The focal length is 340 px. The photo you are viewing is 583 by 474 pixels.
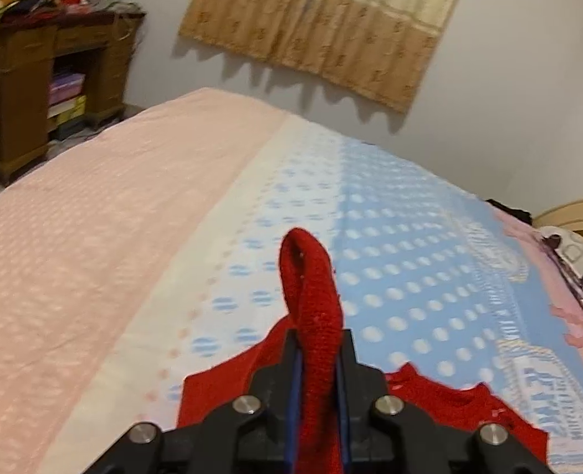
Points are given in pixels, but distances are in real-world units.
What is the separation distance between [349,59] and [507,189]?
1453 millimetres

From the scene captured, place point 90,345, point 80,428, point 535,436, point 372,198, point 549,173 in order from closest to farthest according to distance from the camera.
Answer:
point 80,428 → point 90,345 → point 535,436 → point 372,198 → point 549,173

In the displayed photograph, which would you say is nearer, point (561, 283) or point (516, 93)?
point (561, 283)

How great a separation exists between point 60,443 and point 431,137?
2.305 meters

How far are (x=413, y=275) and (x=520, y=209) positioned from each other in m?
1.786

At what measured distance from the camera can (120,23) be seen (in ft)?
5.080

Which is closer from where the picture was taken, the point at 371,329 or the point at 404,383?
the point at 404,383

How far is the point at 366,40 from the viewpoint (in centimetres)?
172.5

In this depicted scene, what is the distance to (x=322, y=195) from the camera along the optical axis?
0.772m

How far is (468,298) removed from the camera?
0.647 m

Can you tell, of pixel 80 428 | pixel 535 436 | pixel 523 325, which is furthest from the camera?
pixel 523 325

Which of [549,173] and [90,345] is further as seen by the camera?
[549,173]

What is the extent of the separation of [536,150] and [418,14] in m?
1.242

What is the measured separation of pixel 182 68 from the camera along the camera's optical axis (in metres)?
1.982

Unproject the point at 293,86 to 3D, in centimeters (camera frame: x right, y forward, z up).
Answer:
(0.3, 199.4, 94.9)

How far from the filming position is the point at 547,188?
1674 mm

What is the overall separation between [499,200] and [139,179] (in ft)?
7.793

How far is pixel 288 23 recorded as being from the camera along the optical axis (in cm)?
171.2

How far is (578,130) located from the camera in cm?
147.0

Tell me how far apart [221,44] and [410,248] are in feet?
5.853

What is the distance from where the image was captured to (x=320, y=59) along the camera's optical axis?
179.7 centimetres

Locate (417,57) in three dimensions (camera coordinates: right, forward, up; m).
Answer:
(0.729, 1.730, 1.089)

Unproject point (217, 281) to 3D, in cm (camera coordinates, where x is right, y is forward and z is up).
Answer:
(-10.4, 46.4, -6.2)
